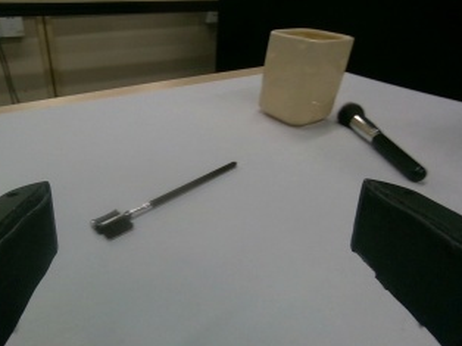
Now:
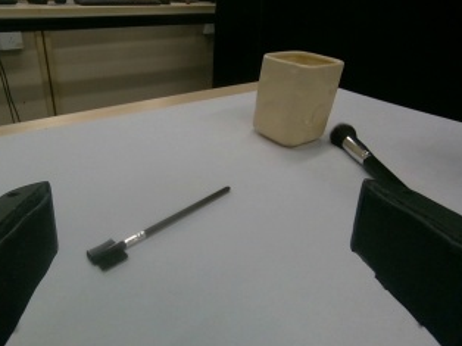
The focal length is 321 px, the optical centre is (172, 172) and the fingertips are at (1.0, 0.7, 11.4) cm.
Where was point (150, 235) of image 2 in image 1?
[156, 206]
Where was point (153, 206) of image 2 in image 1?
[158, 180]
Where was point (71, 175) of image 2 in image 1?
[71, 152]
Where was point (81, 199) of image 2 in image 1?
[84, 173]
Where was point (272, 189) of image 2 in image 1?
[280, 165]
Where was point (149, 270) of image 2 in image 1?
[155, 241]
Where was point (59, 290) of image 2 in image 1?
[64, 258]
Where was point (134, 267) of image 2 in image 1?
[140, 237]
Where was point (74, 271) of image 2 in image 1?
[79, 240]
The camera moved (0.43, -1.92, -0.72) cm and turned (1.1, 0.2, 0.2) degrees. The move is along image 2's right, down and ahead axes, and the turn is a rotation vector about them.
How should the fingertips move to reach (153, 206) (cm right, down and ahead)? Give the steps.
In image 1: (158, 180)
Lens distortion: small
Corrected for the turn = (158, 180) rotated by (-1.1, -0.2, -0.2) degrees = (157, 186)
Disparity in y = 186 - 206 = -20 px
Pixels from centre = 186 - 172 = 14 px
Depth = (focal length · move down - pixels from centre · move ahead) / disparity = (321 · (-1.92) - 14 · (-0.72)) / (-20) = (-616.32 - (-10.08)) / (-20) = -606.24 / (-20) = 30.3 cm
Right of the camera = (x - centre x) · depth / focal length = (153 - 172) · 30.3 / 321 = -1.8 cm
Down from the camera = (y - centre y) · depth / focal length = (206 - 172) · 30.3 / 321 = 3.2 cm
Offset = (right, down, depth) - fingertips = (-1.8, 3.2, 30.3) - (1.0, 0.7, 11.4) = (-2.8, 2.5, 18.9) cm
Is that point where the fingertips would close? no
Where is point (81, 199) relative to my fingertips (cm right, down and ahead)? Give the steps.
In image 1: (84, 173)
Lens distortion: small
Corrected for the turn = (84, 173) rotated by (-1.1, -0.2, -0.2) degrees = (83, 179)
Disparity in y = 179 - 199 = -20 px
Pixels from centre = 179 - 172 = 7 px
Depth = (focal length · move down - pixels from centre · move ahead) / disparity = (321 · (-1.92) - 7 · (-0.72)) / (-20) = (-616.32 - (-5.04)) / (-20) = -611.28 / (-20) = 30.6 cm
Right of the camera = (x - centre x) · depth / focal length = (81 - 172) · 30.6 / 321 = -8.7 cm
Down from the camera = (y - centre y) · depth / focal length = (199 - 172) · 30.6 / 321 = 2.6 cm
Offset = (right, down, depth) - fingertips = (-8.7, 2.6, 30.6) - (1.0, 0.7, 11.4) = (-9.7, 1.9, 19.2) cm
Is that point where the fingertips would close? no
